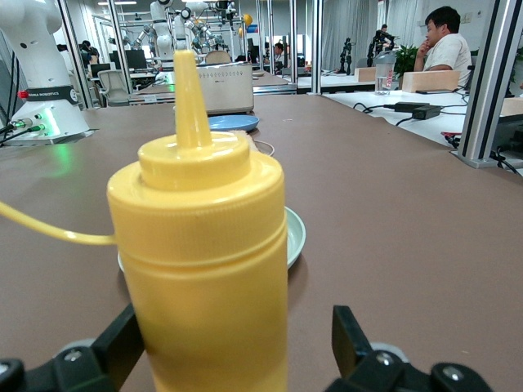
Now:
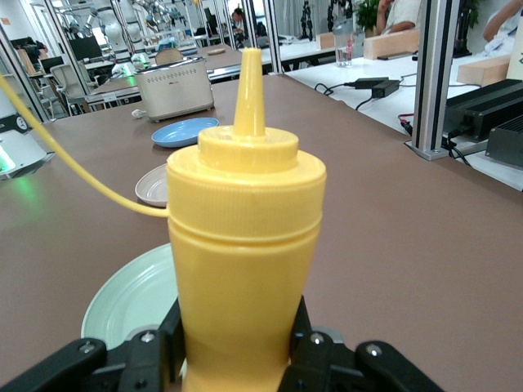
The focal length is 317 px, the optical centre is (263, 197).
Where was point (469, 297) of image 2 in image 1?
out of view
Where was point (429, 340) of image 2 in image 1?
[490, 308]
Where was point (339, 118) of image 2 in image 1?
[379, 130]
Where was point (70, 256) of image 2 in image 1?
[105, 203]
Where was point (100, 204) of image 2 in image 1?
hidden
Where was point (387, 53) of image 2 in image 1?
[426, 88]
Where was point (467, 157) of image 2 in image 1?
[517, 169]
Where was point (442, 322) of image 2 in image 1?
[504, 294]
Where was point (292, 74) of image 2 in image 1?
[330, 96]
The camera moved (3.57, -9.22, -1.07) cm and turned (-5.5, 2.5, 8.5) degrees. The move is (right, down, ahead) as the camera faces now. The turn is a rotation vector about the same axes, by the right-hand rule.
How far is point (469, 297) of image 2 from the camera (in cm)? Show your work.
Same point in image 1: out of view, so can't triangulate
Estimated depth ≈ 31.8 cm
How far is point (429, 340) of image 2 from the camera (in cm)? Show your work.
Same point in image 1: (490, 308)
Lens distortion: small
With the camera's turn undone = (490, 308) rotated by (5.5, -2.5, -8.5) degrees = (476, 241)
Disparity in y = 241 − 340 = -99 px
Pixels from centre = 241 − 197 = 44 px
Depth = (focal length × move down − pixels from centre × move ahead) / disparity = (317 × (-9.22) − 44 × (-1.07)) / (-99) = (-2922.74 − (-47.08)) / (-99) = -2875.66 / (-99) = 29.0 cm
